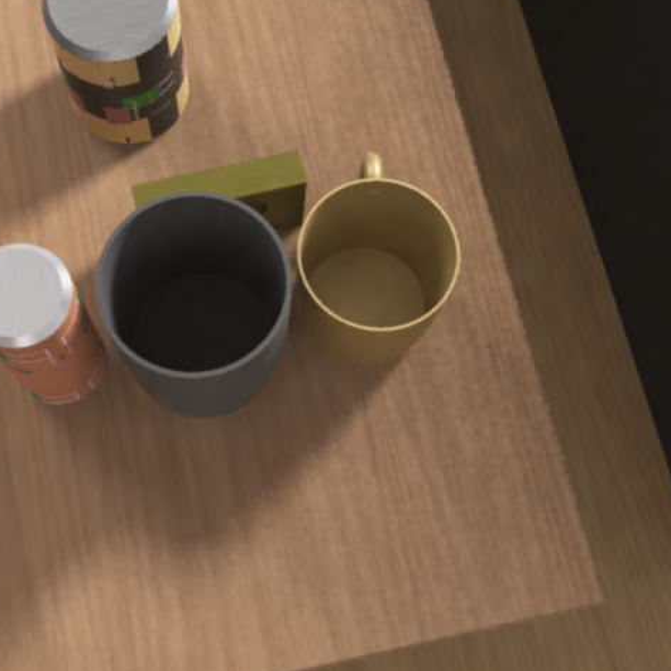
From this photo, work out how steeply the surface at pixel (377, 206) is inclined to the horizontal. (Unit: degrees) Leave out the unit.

88

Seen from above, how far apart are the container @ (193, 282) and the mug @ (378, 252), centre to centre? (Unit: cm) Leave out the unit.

10

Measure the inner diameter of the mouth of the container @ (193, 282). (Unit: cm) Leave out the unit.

9

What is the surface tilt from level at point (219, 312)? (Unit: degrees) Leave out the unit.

0

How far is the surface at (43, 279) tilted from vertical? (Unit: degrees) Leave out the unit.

90

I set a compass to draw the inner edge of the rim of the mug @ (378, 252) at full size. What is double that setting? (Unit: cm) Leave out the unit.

8

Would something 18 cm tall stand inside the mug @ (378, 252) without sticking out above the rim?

No

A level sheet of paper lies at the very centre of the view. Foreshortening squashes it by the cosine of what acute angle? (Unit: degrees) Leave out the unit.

16

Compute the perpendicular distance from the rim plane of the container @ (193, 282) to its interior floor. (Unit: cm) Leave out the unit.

11

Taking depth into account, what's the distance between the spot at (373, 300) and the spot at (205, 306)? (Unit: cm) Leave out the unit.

10

